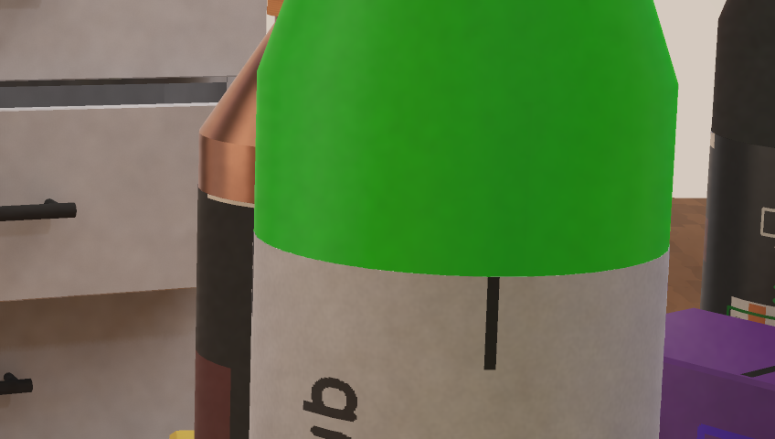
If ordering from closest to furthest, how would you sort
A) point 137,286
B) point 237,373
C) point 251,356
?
point 251,356 → point 237,373 → point 137,286

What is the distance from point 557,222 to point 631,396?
30mm

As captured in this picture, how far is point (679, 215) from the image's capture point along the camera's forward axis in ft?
15.876

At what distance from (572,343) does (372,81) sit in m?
0.044

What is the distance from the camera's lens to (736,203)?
1.292 ft

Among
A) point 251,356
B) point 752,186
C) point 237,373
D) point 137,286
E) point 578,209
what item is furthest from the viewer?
point 137,286

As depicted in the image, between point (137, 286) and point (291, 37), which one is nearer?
point (291, 37)

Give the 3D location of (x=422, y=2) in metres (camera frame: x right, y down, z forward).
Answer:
(0.005, -0.028, 0.252)

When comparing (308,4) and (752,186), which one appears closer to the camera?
(308,4)

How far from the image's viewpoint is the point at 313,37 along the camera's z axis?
0.259 meters

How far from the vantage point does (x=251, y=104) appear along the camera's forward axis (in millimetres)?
482

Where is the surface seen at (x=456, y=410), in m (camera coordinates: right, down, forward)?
(0.009, 0.025, 0.256)

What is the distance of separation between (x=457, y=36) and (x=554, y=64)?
0.52 inches

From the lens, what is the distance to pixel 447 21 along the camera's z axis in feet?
0.822

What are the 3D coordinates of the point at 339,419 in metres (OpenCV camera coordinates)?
(-0.006, 0.027, 0.261)

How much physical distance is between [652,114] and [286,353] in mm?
59

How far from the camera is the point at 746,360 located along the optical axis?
33.0 cm

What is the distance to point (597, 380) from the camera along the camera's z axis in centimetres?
26.1

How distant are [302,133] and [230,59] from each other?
49.74 inches

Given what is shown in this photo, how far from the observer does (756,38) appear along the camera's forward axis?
385mm

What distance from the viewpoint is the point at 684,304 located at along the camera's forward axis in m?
3.829

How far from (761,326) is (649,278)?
9.6 centimetres

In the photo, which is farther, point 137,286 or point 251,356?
point 137,286
